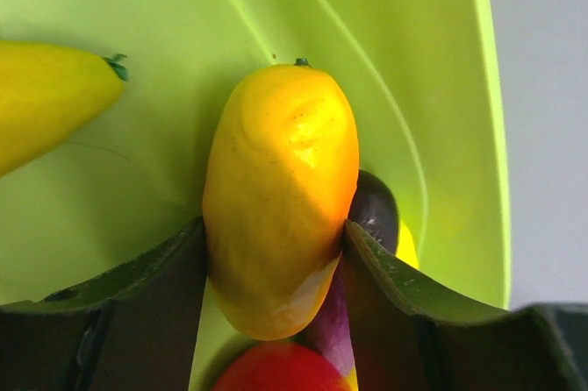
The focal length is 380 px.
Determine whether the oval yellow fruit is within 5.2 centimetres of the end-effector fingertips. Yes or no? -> Yes
